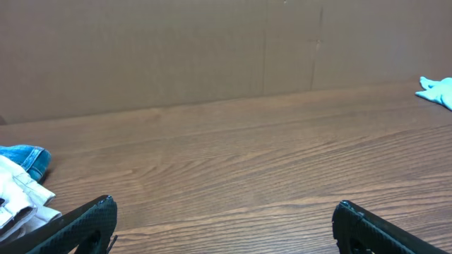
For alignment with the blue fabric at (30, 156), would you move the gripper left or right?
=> Left
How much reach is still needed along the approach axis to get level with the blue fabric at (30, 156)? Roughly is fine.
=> 22 centimetres
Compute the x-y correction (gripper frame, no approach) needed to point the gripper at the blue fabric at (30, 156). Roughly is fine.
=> Left: 30 centimetres, down: 12 centimetres
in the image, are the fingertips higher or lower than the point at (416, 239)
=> Higher
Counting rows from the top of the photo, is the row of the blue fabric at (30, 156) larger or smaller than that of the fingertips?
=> Smaller
